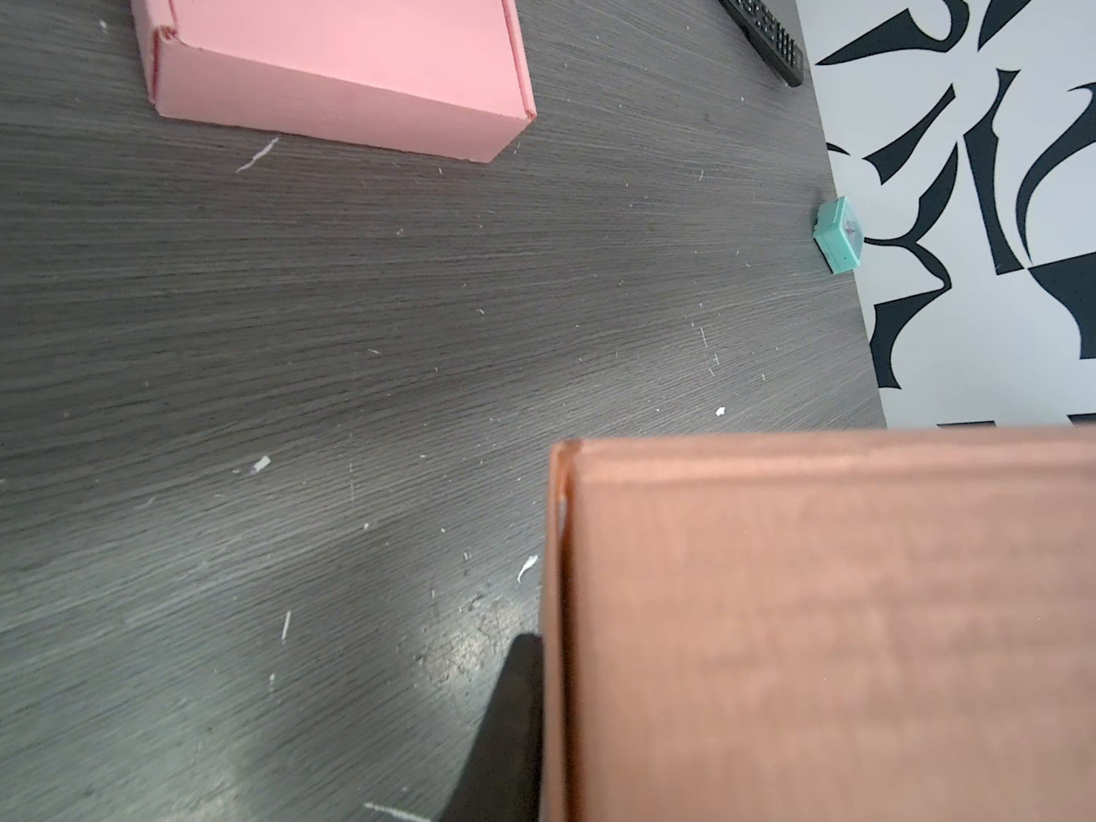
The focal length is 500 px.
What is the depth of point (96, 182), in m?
0.17
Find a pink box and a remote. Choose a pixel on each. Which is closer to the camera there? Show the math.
Pink box: pixel (372, 52), depth ~ 19.6 cm
Remote: pixel (767, 34), depth ~ 51.7 cm
Depths: 19.6 < 51.7
Closer: pink box
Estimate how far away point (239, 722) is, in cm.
17.4
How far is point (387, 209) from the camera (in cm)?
23.5
